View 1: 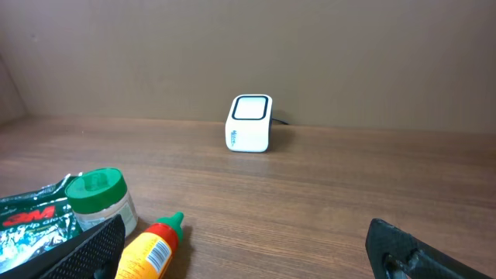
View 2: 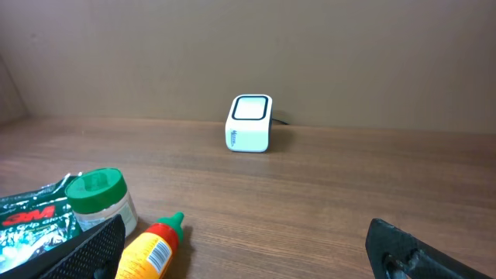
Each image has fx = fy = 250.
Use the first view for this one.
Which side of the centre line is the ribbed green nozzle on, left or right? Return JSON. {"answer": "left"}
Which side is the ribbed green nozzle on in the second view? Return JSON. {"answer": "left"}
